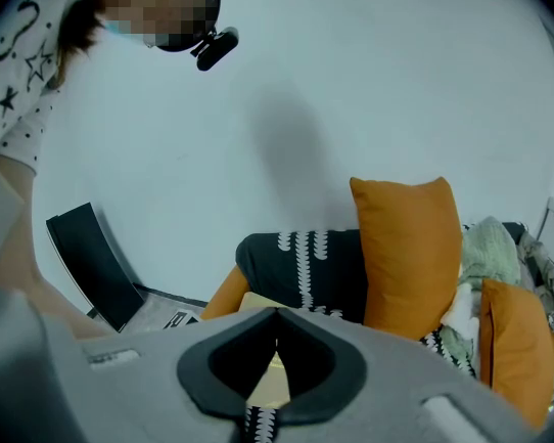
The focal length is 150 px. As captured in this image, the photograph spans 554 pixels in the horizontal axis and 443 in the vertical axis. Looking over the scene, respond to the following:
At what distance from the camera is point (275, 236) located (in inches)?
22.34

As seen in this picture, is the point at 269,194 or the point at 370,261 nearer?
the point at 370,261

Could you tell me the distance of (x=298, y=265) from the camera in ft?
1.741

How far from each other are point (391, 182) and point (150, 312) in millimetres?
1749

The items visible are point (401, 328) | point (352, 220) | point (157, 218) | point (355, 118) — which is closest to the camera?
point (401, 328)

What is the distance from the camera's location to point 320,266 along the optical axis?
509mm

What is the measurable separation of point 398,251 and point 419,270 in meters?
0.082

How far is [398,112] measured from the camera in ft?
1.130

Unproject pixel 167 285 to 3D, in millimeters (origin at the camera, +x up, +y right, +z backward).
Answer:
(-487, -854, -996)

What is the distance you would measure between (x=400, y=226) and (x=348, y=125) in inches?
12.70

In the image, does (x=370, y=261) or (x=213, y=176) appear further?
(x=213, y=176)

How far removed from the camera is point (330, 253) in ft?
1.630

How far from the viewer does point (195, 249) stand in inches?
28.93

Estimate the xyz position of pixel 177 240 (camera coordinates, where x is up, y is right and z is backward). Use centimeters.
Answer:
(-9.9, -53.6, -74.8)

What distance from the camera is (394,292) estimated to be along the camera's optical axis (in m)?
0.295

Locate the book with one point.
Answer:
(271, 381)

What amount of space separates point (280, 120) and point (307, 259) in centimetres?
46.3

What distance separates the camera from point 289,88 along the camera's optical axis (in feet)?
1.292
